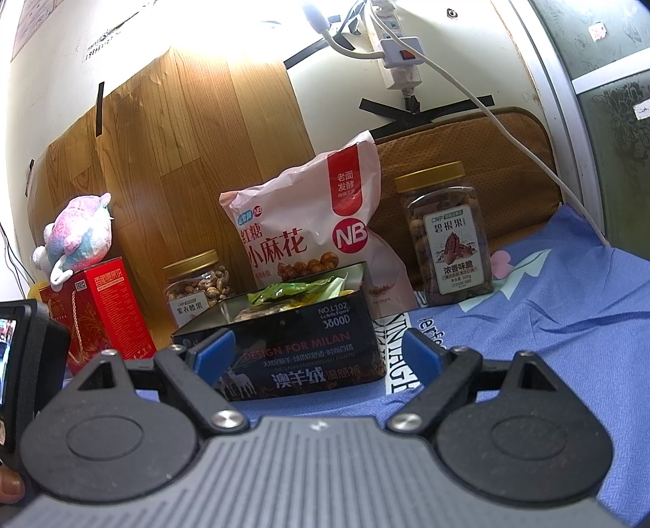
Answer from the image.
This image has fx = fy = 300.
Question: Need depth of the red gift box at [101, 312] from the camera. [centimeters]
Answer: Around 40.3 cm.

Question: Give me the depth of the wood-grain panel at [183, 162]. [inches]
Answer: Around 18.0 in.

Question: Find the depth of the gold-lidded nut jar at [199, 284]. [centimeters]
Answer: Around 40.6 cm.

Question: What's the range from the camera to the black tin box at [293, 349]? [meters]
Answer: Around 0.255 m.

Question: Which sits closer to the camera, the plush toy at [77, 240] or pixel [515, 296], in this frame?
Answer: Pixel [515, 296].

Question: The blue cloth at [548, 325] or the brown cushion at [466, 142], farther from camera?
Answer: The brown cushion.

